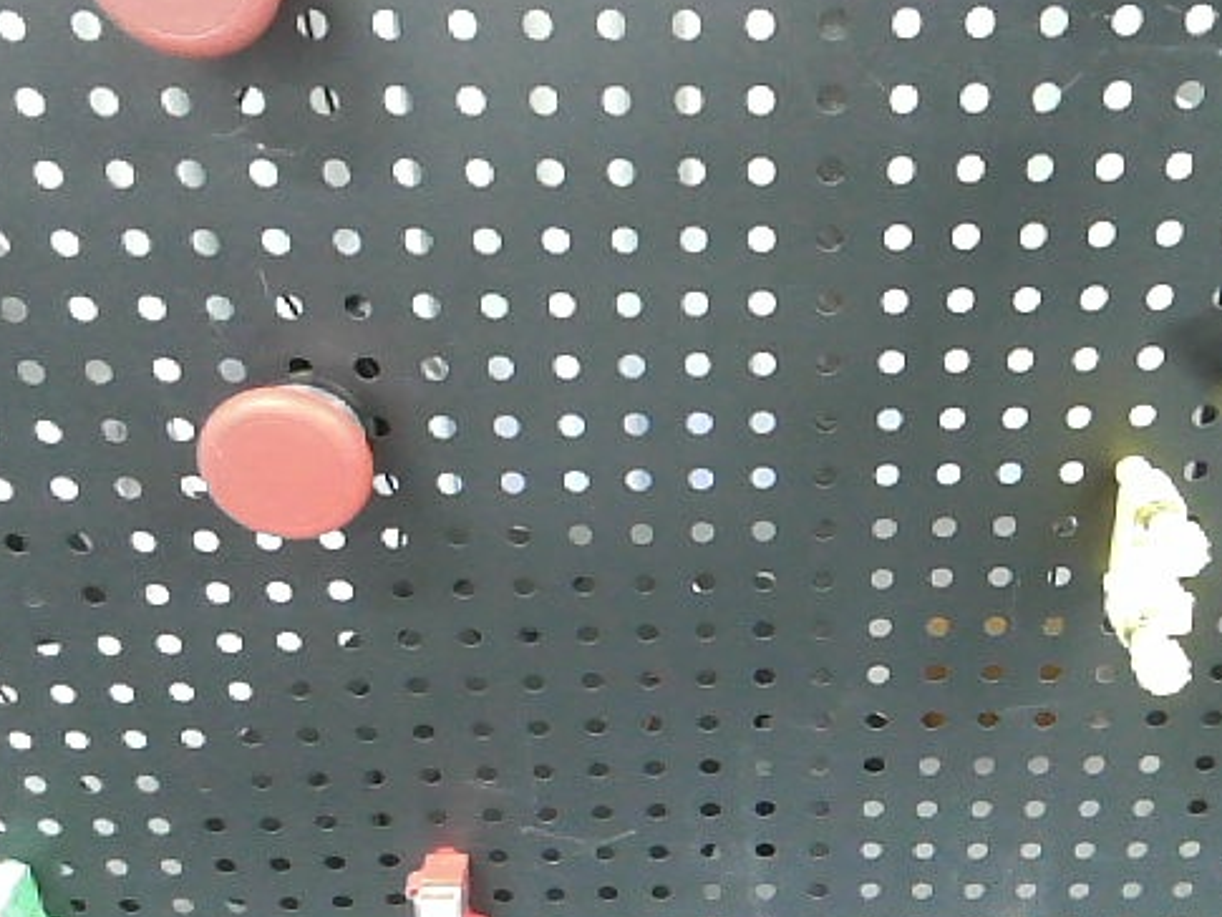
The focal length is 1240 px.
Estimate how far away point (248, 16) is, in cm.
24.2
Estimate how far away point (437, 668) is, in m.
0.338
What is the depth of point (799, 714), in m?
0.349
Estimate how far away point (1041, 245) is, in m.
0.289
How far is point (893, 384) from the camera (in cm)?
30.5
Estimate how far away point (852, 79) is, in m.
0.272
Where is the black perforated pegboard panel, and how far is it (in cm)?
(537, 495), 31.5 cm
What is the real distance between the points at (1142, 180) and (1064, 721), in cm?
15.4
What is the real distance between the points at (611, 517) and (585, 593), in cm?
2.4
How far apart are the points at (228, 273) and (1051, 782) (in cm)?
25.9
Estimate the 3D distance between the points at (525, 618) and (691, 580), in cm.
4.6
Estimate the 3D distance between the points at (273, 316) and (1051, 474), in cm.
19.4
